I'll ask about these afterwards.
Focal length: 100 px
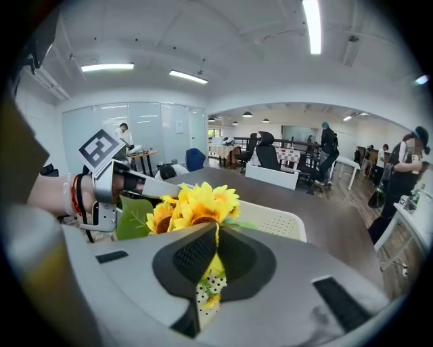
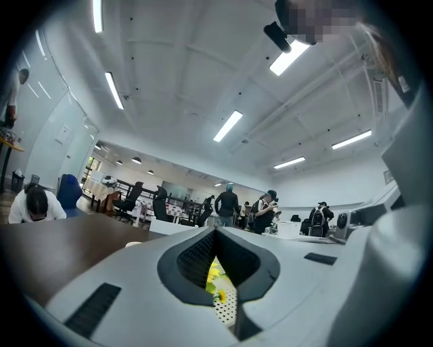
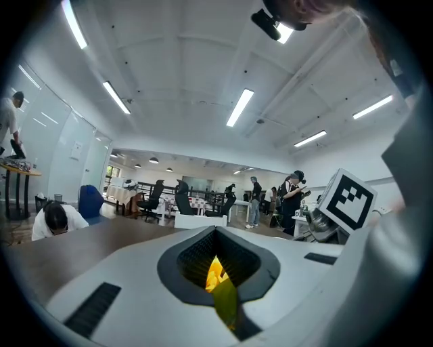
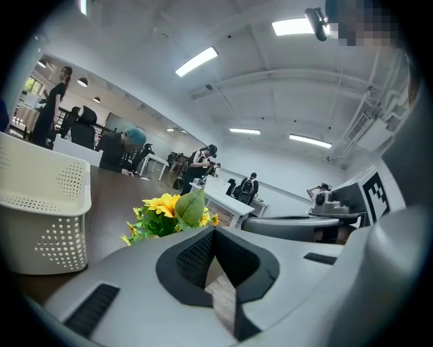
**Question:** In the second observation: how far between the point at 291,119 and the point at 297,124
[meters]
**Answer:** Approx. 0.26 meters

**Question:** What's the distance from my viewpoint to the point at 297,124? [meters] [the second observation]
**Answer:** Approx. 2.25 meters

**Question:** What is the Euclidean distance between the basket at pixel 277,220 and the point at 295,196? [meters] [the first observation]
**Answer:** Approx. 0.39 meters

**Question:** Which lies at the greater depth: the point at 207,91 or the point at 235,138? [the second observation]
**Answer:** The point at 235,138

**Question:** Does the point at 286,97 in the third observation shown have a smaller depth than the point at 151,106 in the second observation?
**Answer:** Yes

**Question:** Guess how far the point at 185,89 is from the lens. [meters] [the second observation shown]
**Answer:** Approx. 2.25 meters

